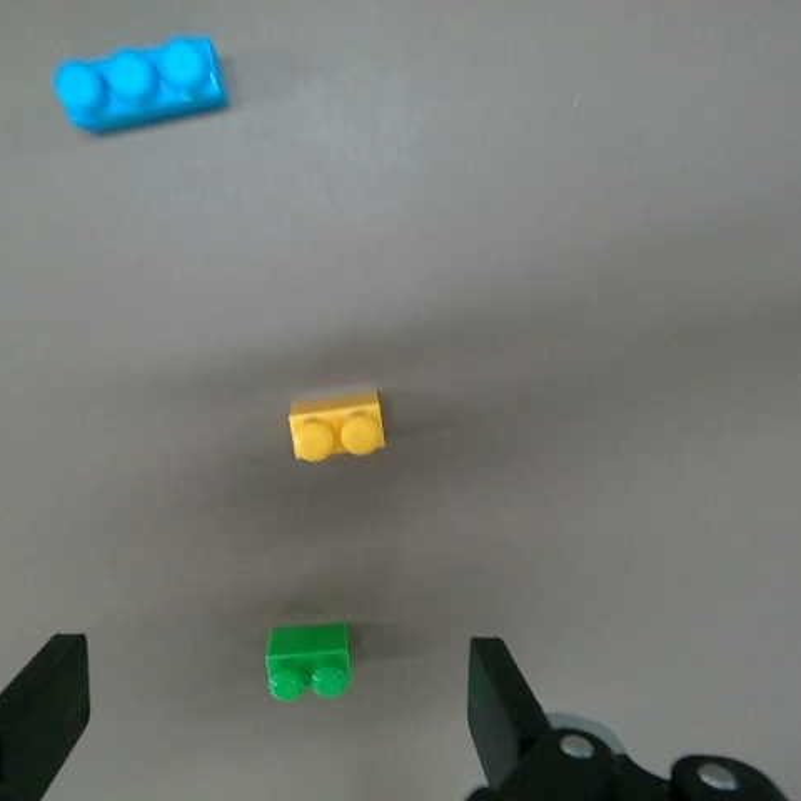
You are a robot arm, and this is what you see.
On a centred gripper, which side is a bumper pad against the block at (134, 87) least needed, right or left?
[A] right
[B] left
A
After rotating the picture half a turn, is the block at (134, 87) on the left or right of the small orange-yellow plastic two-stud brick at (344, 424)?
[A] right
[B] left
A
